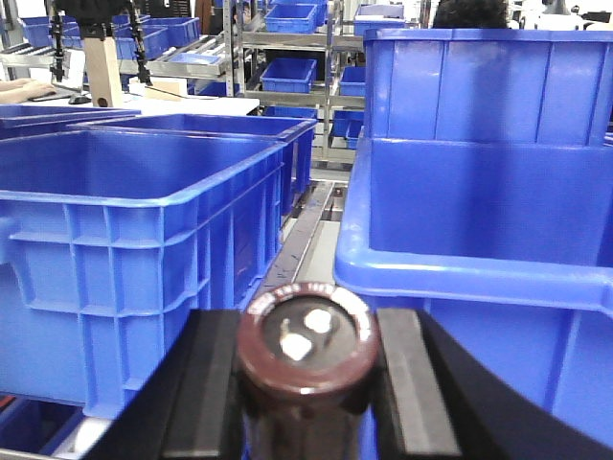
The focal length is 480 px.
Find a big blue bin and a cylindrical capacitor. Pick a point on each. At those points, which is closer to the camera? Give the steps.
Big blue bin: pixel (488, 237), depth: about 65.1 cm
Cylindrical capacitor: pixel (307, 334), depth: about 9.6 cm
Comparison: 9.6 < 65.1
Answer: cylindrical capacitor
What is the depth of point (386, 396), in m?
0.086
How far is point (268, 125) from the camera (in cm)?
101.6
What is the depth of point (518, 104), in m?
0.618
